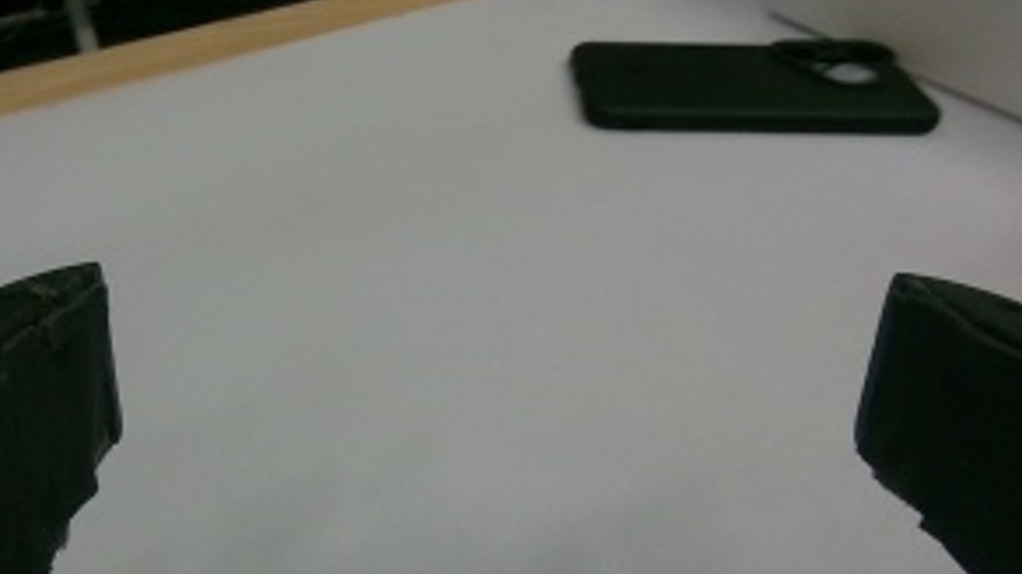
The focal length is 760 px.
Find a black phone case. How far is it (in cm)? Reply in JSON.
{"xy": [799, 85], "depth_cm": 36.2}
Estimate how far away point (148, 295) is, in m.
0.27
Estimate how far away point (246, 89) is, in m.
0.39
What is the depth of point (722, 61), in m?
0.38
